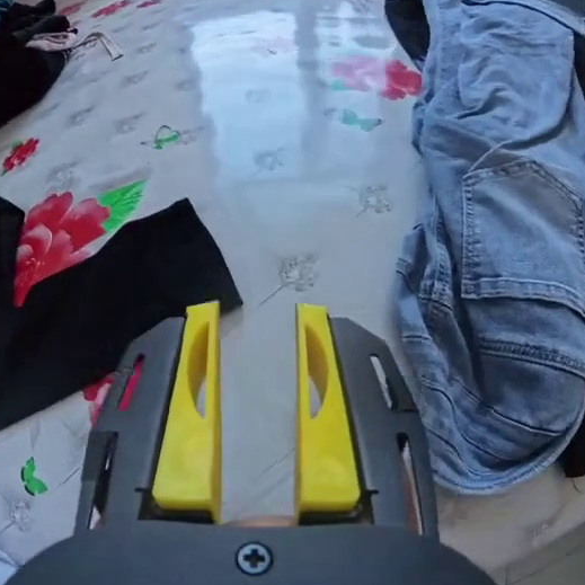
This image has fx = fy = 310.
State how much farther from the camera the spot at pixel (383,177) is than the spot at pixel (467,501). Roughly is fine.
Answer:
about 14 cm
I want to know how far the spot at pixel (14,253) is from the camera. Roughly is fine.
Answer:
about 33 cm
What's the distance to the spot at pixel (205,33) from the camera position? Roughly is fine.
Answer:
about 56 cm
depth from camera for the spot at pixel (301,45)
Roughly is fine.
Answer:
about 52 cm
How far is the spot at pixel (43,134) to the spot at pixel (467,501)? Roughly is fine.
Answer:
about 84 cm
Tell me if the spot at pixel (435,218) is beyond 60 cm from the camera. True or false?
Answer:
false
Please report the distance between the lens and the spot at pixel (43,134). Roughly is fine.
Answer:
about 45 cm
